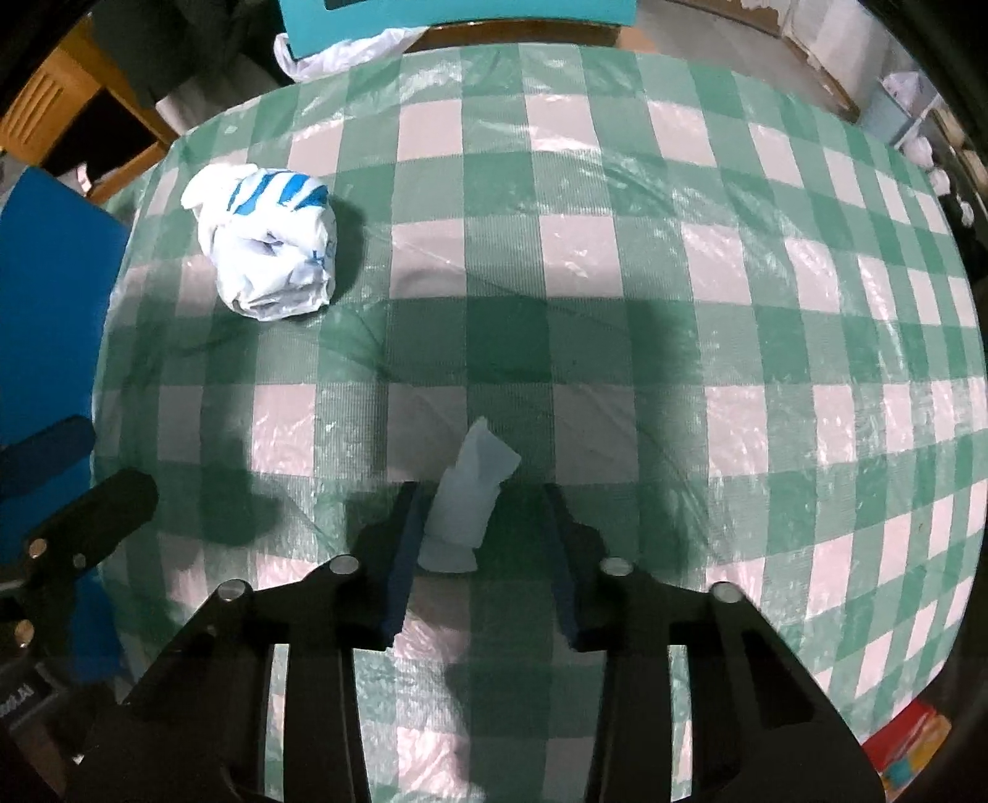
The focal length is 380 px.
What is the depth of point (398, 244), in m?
0.14
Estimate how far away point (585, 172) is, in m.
0.14
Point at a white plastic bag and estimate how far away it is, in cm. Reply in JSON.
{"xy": [265, 224], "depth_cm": 10.1}
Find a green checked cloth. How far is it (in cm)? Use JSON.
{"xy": [701, 299], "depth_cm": 12.8}
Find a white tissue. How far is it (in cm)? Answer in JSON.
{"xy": [468, 491], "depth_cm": 12.5}
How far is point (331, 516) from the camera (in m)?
0.13
